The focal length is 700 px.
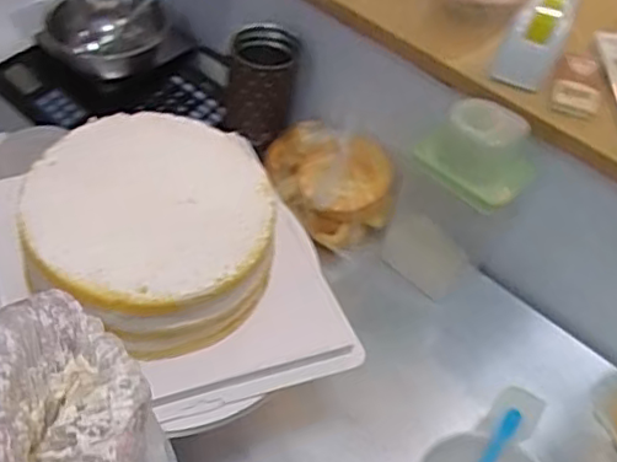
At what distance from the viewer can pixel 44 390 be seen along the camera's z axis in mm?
279

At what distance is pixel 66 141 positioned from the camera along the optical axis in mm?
541

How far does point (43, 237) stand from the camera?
47.3cm

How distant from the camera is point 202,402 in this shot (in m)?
0.509

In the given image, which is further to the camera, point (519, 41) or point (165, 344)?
point (519, 41)

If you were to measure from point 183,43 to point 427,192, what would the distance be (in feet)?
1.305

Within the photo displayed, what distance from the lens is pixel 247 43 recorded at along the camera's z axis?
82.9cm

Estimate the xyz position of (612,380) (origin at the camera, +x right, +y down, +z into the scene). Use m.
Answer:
(0.297, 0.155, 0.763)

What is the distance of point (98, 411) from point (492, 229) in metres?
0.564

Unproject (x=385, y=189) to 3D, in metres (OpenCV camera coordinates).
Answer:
(0.077, -0.042, 0.806)

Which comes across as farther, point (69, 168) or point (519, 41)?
point (519, 41)

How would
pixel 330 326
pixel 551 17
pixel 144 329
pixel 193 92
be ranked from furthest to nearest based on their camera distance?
pixel 193 92 → pixel 551 17 → pixel 330 326 → pixel 144 329

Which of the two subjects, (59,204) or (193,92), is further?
(193,92)

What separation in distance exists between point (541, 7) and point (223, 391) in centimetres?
45.0

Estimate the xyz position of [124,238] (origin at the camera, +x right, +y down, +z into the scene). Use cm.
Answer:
(-13.1, 0.6, 48.1)

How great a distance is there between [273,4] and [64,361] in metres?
0.660

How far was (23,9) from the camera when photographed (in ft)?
3.146

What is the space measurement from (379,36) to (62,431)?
0.653 metres

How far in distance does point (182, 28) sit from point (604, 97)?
0.504 meters

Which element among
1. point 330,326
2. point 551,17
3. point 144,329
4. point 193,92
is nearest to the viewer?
point 144,329

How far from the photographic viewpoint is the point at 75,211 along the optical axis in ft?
1.613

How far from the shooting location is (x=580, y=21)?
2.696 ft

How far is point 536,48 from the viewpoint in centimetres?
70.0
